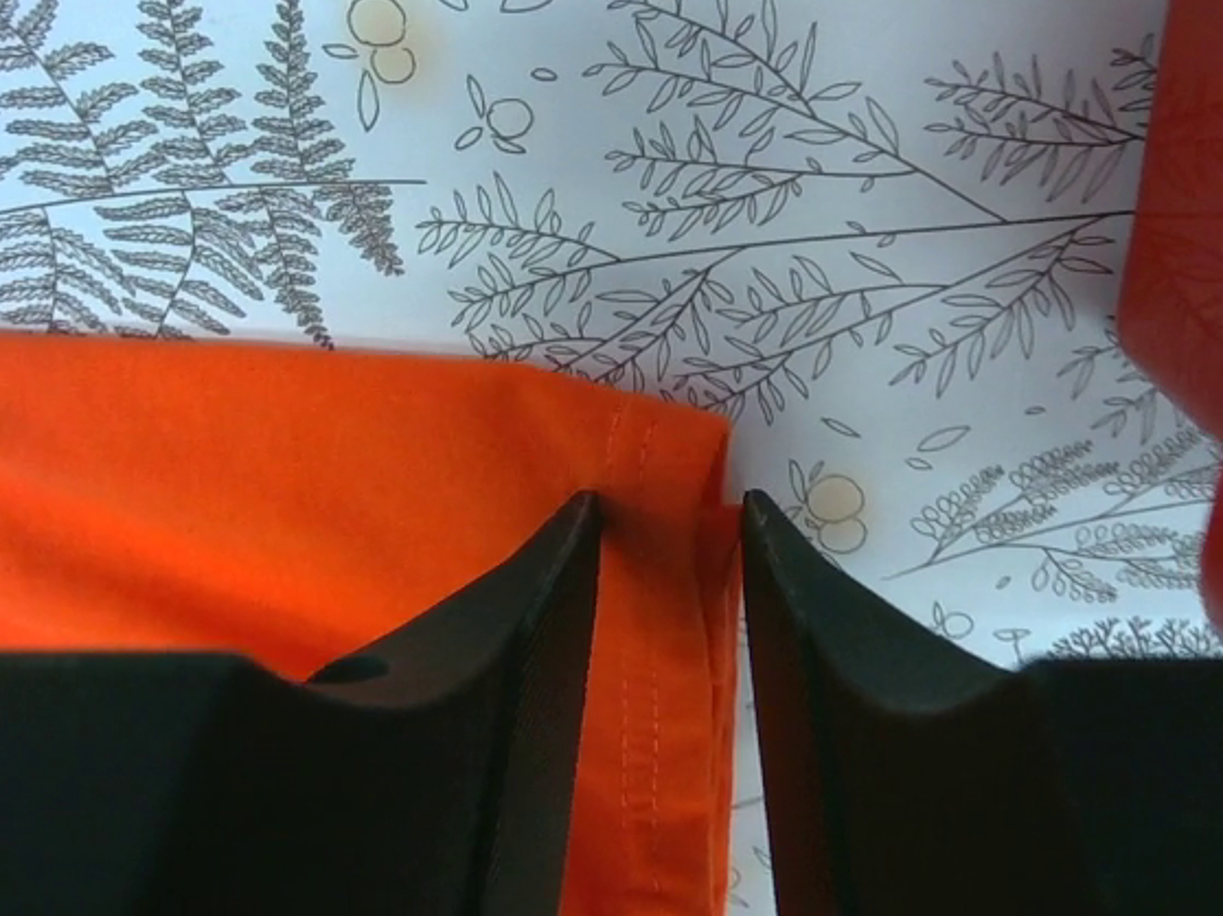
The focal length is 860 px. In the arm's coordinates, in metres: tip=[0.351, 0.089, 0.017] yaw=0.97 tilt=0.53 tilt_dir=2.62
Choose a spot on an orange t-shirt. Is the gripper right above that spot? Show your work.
Orange t-shirt: pixel (272, 505)
Going straight down, the gripper lands at: (668, 505)
Offset right in the image ~ -0.073 m
Offset up in the image ~ -0.003 m
Image right, in the arm's axes = (cos(yaw), sin(yaw)) = (cos(0.97), sin(0.97)) = (0.565, 0.825)
Image up, in the arm's axes = (-sin(yaw), cos(yaw)) = (-0.825, 0.565)
Move = offset right * image right + offset up * image up = -0.073 * (0.565, 0.825) + (-0.003) * (-0.825, 0.565) = (-0.039, -0.062) m
New position = tip + move = (0.351, 0.089) + (-0.039, -0.062) = (0.312, 0.027) m
Length of the move = sqrt((-0.039)**2 + (-0.062)**2) = 0.073 m
Lined up (within 0.02 m)? 0.073 >= 0.02, so no
